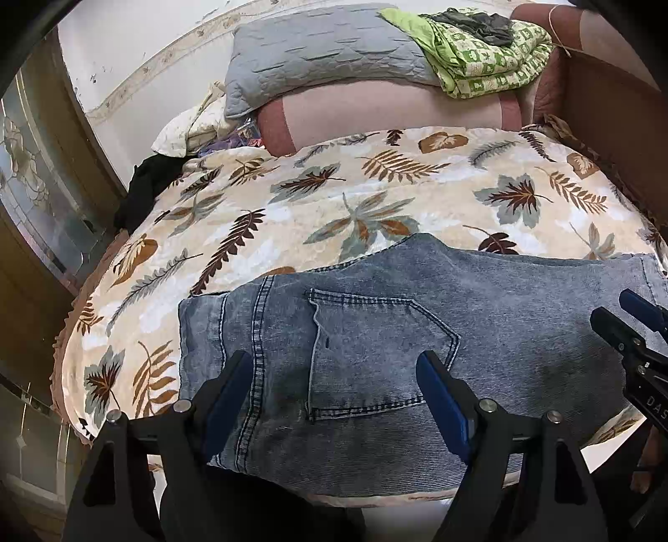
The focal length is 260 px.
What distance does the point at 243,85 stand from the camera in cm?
50.8

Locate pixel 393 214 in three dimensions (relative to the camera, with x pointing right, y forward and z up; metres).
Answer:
(0.087, 0.349, 0.103)

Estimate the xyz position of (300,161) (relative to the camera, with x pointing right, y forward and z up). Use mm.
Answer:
(-78, 562, 302)

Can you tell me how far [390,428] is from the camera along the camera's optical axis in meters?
0.16

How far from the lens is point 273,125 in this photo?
60.9cm

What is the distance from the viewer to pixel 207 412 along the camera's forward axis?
0.225ft

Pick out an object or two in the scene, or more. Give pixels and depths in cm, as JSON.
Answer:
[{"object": "leaf-print blanket", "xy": [334, 196], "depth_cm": 40.9}]

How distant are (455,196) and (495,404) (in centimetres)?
35.7

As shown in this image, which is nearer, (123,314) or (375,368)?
(375,368)

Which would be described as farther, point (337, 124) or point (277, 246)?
point (337, 124)

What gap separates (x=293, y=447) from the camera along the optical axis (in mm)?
155

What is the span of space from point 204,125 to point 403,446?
0.85 meters

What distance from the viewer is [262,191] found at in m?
0.49

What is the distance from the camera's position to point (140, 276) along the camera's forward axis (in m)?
0.39

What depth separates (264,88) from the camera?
0.52m

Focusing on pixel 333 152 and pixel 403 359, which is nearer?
pixel 403 359

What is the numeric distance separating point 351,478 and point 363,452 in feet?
0.07

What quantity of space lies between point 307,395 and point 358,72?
2.356ft
